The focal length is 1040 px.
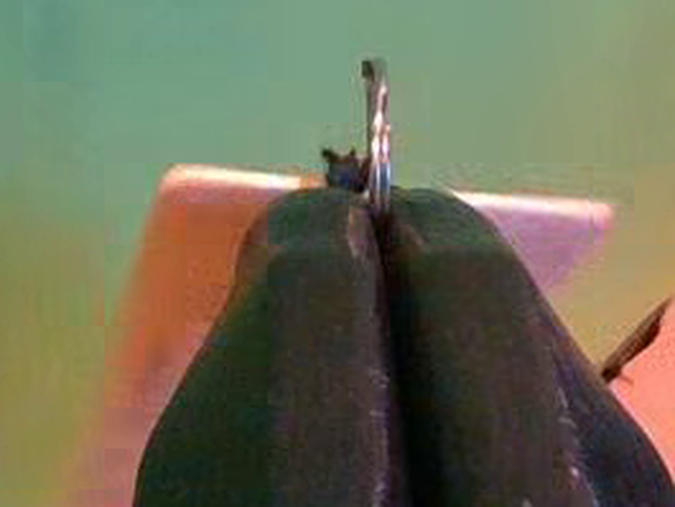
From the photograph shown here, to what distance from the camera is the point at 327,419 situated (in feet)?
0.214

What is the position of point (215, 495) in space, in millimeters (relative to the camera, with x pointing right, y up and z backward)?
(-7, -14, -63)

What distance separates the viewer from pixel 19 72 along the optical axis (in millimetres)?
140

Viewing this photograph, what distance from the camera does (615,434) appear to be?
0.222 feet

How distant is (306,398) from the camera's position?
6.6 cm

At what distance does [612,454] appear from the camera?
6.6 centimetres

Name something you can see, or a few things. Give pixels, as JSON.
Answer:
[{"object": "keys", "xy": [373, 136]}]

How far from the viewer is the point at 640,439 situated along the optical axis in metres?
0.069

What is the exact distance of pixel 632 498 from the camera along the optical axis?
6.4cm

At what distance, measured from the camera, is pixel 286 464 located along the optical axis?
6.3 cm
